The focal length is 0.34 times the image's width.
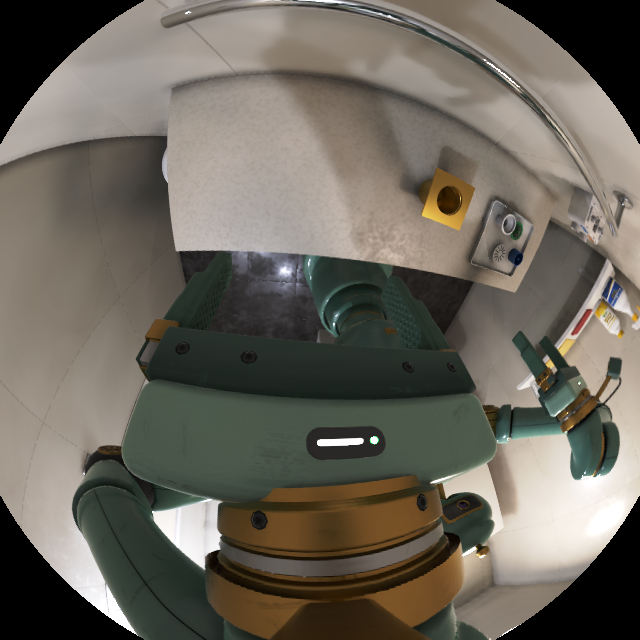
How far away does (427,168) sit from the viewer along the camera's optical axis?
1.119 ft

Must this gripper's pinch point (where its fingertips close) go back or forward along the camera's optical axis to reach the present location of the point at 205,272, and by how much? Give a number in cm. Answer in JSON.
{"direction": "back", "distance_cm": 4.1}

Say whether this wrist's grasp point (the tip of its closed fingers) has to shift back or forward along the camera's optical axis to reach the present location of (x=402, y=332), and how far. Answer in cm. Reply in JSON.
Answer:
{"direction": "back", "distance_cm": 2.1}

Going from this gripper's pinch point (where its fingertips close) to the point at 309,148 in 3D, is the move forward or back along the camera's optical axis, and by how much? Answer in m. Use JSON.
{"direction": "forward", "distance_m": 0.169}

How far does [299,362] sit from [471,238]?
595 mm

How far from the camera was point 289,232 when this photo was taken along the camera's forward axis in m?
0.431

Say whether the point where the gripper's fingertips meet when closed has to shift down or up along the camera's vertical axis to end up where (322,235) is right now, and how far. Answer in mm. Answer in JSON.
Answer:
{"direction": "up", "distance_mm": 147}

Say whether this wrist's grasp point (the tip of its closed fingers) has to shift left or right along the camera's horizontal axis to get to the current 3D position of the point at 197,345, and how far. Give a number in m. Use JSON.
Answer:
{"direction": "left", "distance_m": 0.030}

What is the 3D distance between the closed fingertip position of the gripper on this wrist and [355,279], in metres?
0.666

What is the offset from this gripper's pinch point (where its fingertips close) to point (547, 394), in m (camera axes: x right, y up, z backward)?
(0.305, -0.129, -0.015)

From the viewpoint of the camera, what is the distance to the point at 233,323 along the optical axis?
5.160 feet

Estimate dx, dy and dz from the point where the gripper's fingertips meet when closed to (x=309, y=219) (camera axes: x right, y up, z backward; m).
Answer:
(-0.016, 0.173, -0.266)

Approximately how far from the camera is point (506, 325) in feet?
3.645

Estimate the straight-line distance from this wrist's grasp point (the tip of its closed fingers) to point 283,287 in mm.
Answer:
1286

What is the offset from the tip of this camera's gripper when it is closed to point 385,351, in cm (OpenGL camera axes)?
(2.8, -4.2, 7.8)

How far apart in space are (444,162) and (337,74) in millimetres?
278

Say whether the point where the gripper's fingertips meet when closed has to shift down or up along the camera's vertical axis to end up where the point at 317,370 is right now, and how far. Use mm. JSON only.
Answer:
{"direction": "down", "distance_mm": 46}

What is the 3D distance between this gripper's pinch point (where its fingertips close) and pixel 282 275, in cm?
124.0

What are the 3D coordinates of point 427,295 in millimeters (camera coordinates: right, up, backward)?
(810, 185, -1515)

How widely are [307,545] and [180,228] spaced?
537 mm
